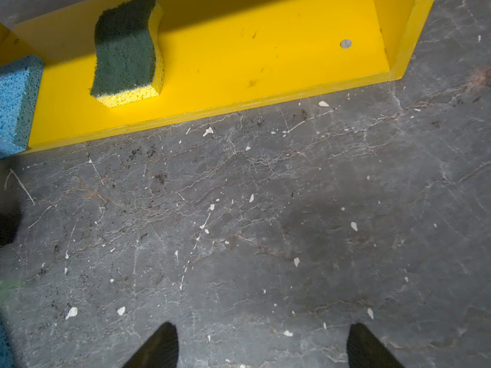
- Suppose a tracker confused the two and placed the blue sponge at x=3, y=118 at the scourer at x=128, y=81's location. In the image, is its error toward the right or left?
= right
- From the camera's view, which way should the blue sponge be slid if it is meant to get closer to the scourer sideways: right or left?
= right
